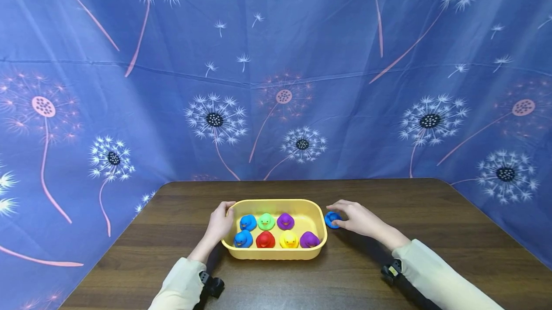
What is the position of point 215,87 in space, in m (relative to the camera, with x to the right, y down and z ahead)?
(-0.159, -0.195, 0.525)

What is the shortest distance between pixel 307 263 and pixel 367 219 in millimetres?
177

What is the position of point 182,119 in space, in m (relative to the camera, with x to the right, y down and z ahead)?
(-0.274, -0.115, 0.585)

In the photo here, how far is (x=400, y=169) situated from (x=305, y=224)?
0.425 m

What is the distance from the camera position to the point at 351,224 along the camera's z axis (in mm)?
451

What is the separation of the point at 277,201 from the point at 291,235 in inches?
4.62

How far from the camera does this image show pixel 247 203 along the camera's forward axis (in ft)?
1.885

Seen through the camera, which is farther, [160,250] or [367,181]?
[367,181]

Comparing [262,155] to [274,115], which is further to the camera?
[262,155]

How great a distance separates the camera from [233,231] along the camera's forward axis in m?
0.543

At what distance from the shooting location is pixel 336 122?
1.952 ft

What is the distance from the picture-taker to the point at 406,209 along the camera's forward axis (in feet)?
1.946

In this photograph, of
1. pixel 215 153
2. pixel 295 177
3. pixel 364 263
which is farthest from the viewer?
pixel 295 177

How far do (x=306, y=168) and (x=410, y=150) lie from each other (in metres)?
0.345

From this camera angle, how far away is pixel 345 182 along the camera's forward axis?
74.6 centimetres

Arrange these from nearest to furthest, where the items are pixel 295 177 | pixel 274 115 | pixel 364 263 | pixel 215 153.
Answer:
pixel 364 263, pixel 274 115, pixel 215 153, pixel 295 177

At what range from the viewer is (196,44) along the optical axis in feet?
1.505

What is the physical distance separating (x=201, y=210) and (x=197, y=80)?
16.44 inches

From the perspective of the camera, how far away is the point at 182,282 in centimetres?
34.8

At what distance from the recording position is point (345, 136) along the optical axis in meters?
0.626

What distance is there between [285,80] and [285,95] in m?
0.040

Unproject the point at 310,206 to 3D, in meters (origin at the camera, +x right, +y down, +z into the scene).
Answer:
(0.097, 0.164, 0.582)

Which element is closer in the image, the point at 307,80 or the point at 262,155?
the point at 307,80
